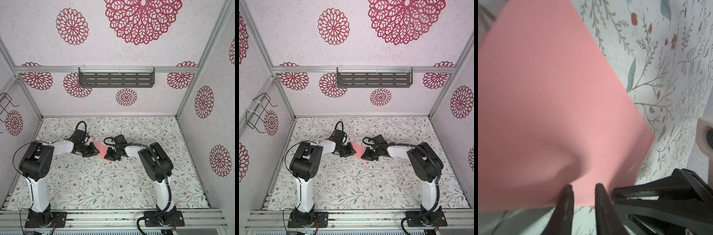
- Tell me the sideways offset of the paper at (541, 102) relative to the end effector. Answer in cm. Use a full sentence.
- To be in line with the paper at (541, 102), the fingertips should slide 2.2cm to the left.
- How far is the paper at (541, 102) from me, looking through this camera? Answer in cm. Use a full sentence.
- The paper at (541, 102) appears at a camera distance of 6.7cm.
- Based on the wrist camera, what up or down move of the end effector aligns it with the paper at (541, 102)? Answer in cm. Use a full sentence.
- In the gripper frame, the vertical correction needed to align with the paper at (541, 102) is 6.4cm up.
